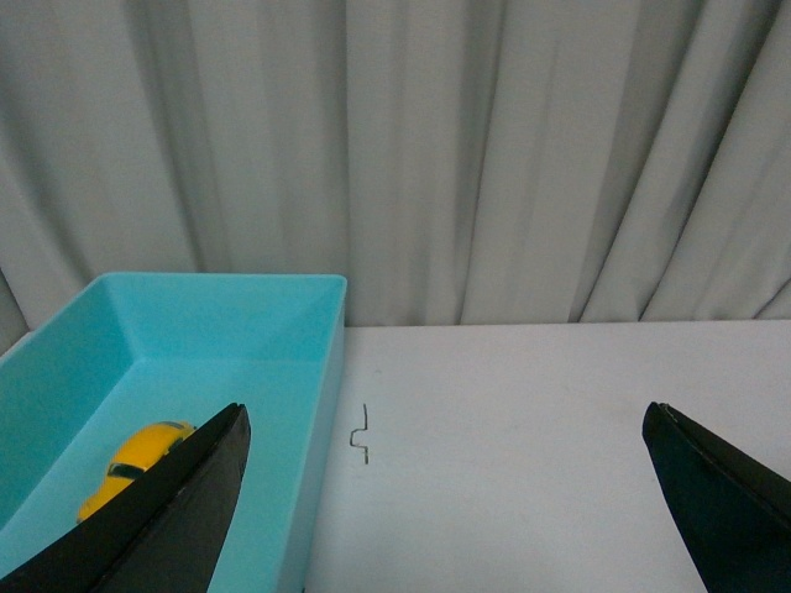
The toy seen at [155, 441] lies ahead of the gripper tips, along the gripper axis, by 19.0 centimeters.
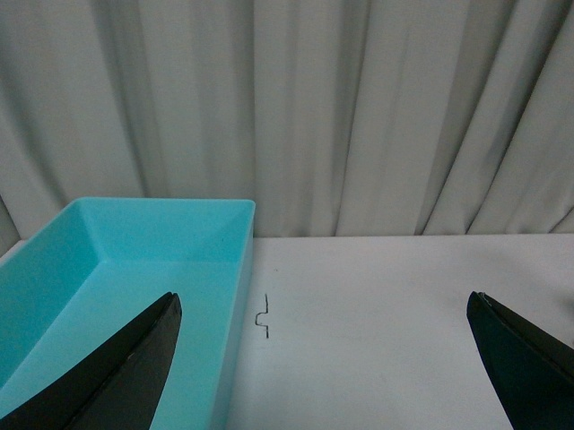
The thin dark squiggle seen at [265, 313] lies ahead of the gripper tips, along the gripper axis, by 24.4 centimeters.
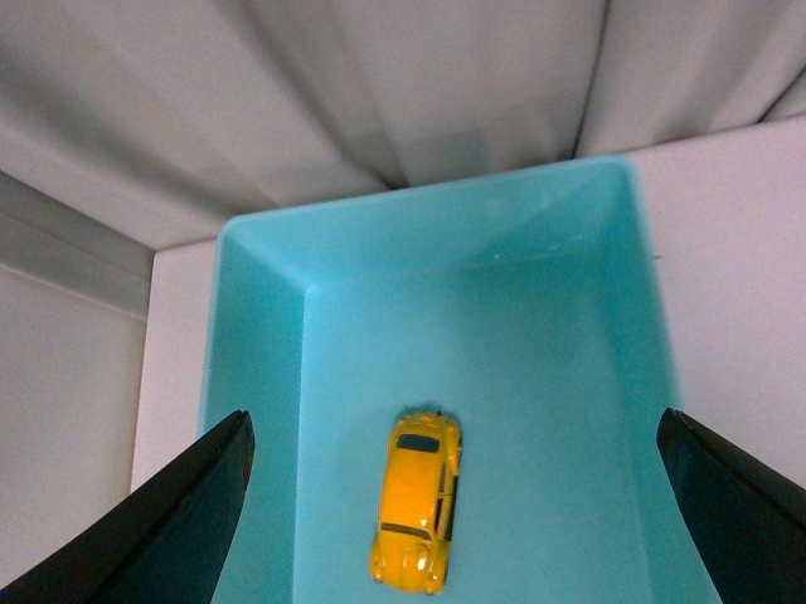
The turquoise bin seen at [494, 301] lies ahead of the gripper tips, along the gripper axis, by 23.2 centimeters.
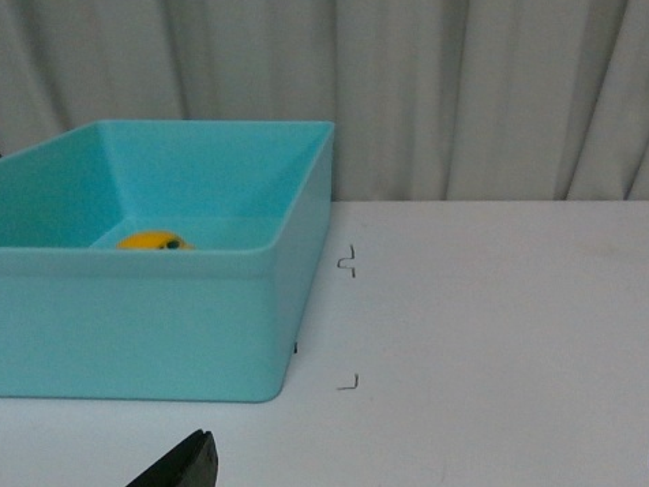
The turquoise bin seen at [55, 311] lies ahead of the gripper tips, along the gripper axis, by 19.2 centimeters.
